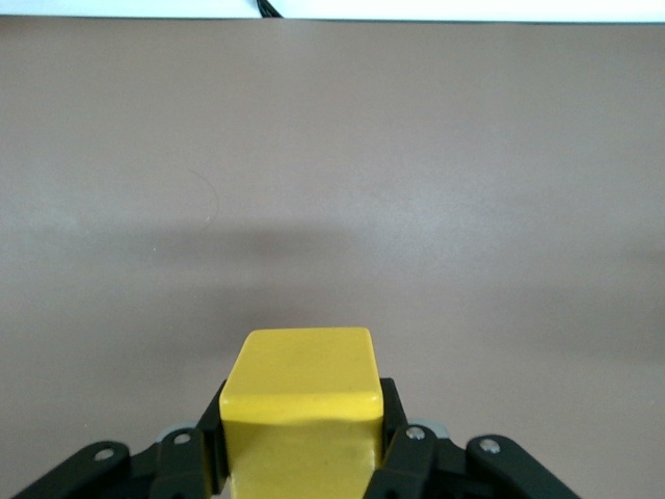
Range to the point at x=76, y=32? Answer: around 37.0 centimeters
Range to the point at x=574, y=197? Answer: around 36.4 centimeters
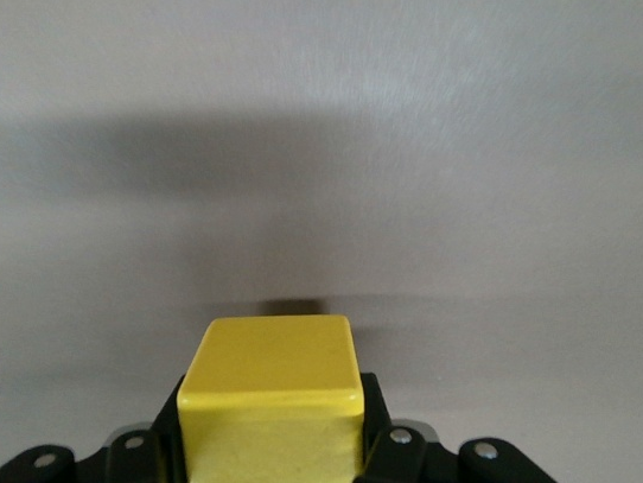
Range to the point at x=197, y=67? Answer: around 16.0 centimeters
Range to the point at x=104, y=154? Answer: around 16.6 centimeters
